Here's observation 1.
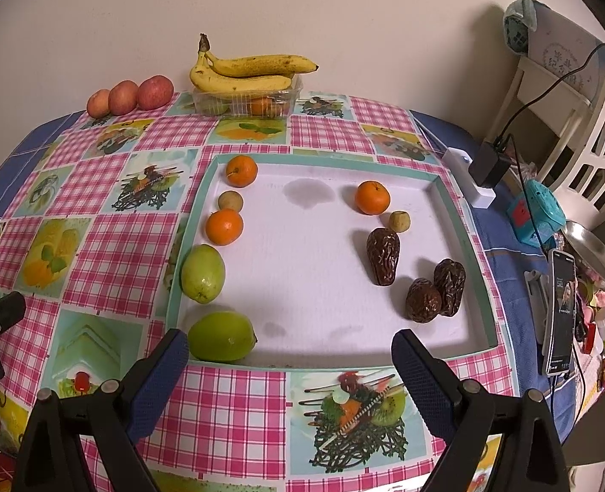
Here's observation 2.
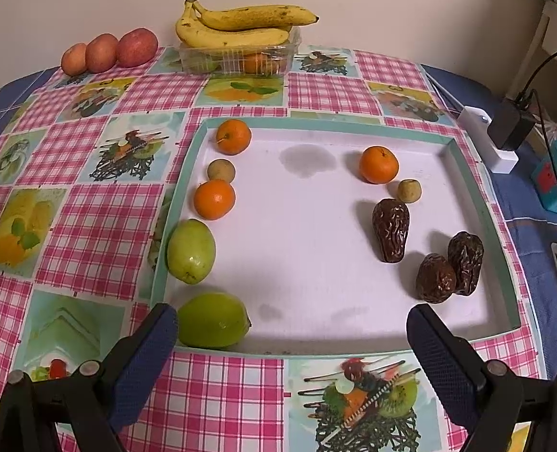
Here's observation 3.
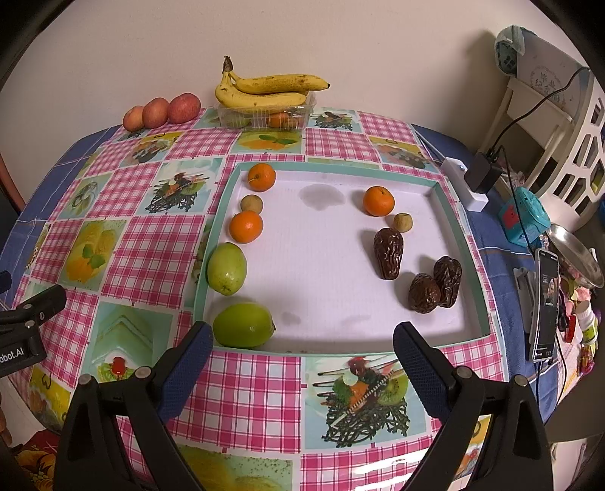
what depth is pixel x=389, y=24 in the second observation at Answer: 42.9 cm.
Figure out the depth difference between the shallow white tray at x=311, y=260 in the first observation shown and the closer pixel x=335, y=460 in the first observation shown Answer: 10.2 cm.
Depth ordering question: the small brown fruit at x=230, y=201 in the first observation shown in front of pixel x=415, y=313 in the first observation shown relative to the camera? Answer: Nope.
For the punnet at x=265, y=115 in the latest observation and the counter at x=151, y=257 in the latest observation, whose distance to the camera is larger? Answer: The punnet.
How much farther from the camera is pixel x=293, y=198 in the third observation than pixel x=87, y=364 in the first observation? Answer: 12.7 cm.
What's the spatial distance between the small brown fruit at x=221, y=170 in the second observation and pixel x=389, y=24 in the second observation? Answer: 45.1 cm.
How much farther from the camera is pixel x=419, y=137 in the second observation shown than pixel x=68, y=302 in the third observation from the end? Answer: 11.4 cm.
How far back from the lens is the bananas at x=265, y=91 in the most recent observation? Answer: 35.0 cm.
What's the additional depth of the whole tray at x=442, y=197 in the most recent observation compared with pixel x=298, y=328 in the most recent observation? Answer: 7.4 cm.
